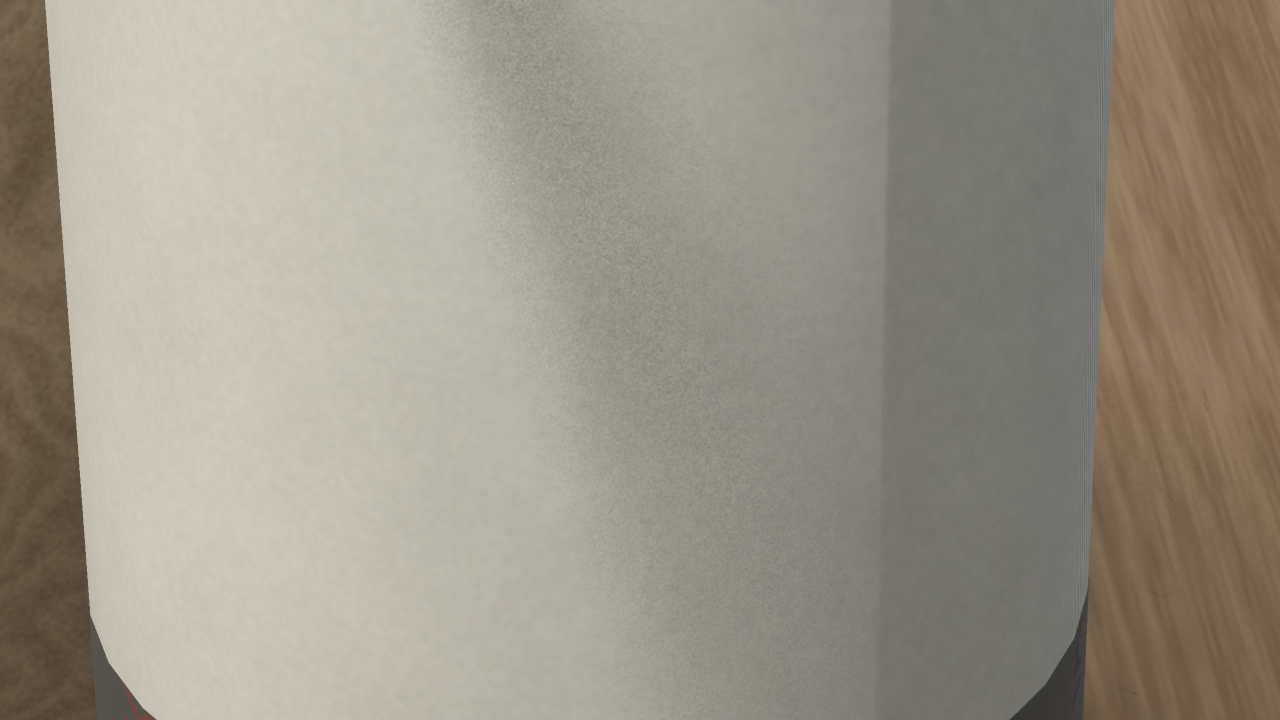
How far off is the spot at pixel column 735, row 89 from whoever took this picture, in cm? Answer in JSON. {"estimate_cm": 37.7}
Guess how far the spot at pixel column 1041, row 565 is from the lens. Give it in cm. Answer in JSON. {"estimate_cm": 42.2}
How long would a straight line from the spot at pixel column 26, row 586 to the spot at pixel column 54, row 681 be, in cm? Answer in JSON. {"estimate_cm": 1.2}
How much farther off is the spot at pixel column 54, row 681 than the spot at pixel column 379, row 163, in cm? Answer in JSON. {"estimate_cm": 10.6}
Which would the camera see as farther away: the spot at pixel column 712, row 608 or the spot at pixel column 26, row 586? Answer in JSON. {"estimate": "spot at pixel column 26, row 586"}
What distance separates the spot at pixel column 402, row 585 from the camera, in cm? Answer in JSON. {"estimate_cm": 40.0}
